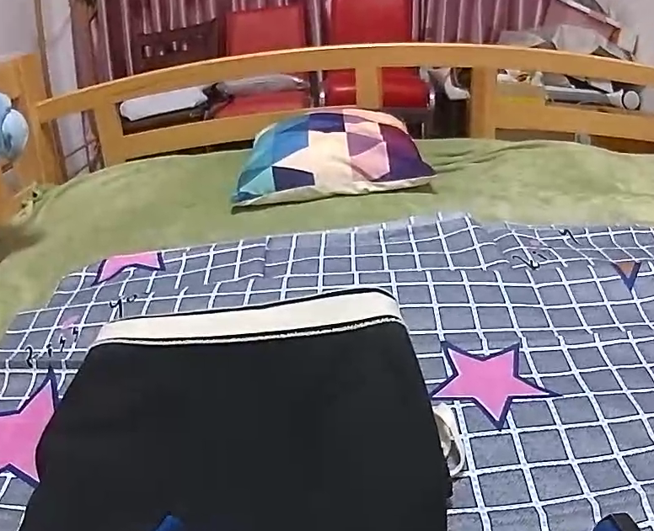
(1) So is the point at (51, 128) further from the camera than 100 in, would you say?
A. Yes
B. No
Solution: B.
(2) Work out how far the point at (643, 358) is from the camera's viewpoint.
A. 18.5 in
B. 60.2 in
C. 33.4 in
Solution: A.
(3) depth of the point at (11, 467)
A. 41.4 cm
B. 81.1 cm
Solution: A.
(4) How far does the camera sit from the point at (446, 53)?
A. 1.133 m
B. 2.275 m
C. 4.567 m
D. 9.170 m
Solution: A.
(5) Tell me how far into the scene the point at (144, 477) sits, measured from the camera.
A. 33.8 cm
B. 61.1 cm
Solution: A.
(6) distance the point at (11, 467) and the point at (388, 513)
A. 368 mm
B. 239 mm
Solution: A.
